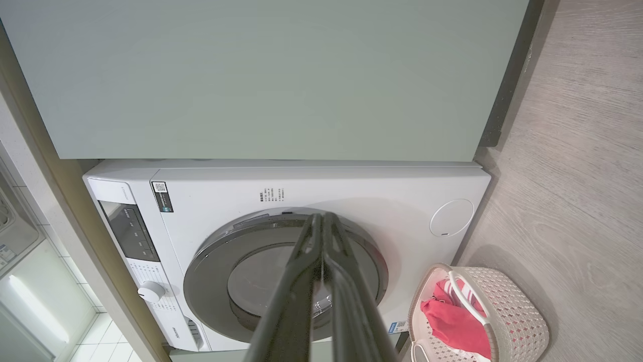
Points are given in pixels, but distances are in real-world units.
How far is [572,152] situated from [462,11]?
31.1 cm

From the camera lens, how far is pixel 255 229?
496 mm

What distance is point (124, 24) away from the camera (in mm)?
337

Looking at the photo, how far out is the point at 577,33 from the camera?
0.395 metres

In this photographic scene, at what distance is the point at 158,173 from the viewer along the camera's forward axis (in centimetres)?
46.4

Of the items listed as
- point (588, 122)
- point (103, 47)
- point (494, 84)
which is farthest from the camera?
point (494, 84)

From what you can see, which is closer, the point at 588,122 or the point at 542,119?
the point at 588,122

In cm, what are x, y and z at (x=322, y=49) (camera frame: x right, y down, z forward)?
(0.0, -24.6, 39.3)

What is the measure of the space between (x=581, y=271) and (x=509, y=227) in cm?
16.3

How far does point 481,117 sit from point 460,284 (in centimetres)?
38.2

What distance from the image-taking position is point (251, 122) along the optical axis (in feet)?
1.426

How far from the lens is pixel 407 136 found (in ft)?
1.603

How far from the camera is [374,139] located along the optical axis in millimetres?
484

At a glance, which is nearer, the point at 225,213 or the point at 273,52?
the point at 273,52

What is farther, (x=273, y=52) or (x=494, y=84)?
(x=494, y=84)

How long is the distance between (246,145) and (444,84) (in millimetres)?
383

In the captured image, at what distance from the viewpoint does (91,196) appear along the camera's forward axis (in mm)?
478

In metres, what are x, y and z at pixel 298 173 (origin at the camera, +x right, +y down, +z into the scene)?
(-0.049, -0.057, 0.495)

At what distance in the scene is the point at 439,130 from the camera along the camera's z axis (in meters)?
0.493

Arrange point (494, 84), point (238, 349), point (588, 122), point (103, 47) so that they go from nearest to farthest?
point (103, 47) < point (588, 122) < point (494, 84) < point (238, 349)

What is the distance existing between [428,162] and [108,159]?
2.225 feet

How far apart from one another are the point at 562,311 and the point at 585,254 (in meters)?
0.117

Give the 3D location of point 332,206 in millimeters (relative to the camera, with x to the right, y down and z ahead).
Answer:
(21, 10, 534)
